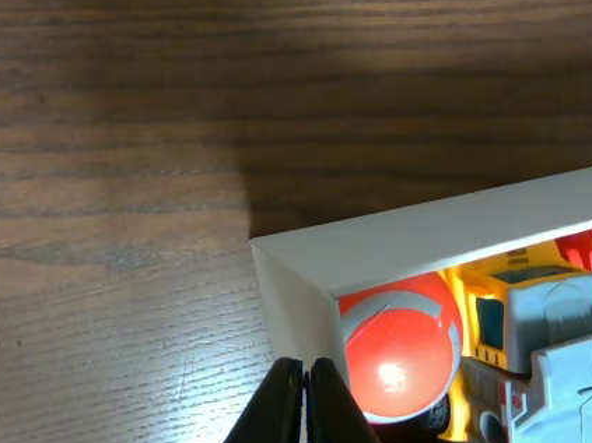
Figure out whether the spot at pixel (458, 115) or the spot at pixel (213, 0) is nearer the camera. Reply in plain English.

Between the spot at pixel (213, 0) and the spot at pixel (458, 115), the one closer to the camera is the spot at pixel (213, 0).

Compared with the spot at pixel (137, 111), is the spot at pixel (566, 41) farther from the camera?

Yes

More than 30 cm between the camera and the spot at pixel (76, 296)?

No

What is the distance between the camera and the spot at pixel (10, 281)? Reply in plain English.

Relative to the camera, the spot at pixel (10, 281) sits at a depth of 16.7 cm.

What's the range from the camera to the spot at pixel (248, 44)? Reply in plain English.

Seen from the camera, the spot at pixel (248, 44) lies at a depth of 18.2 cm.

